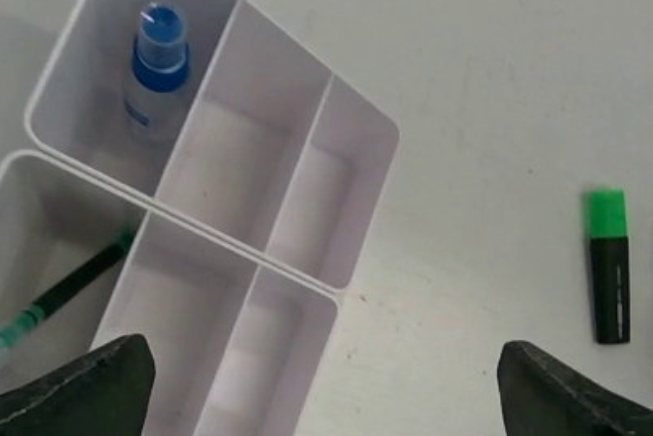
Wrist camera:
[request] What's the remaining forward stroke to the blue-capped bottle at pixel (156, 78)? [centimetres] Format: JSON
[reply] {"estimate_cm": 15}
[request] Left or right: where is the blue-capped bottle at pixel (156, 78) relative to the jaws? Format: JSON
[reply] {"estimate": "left"}
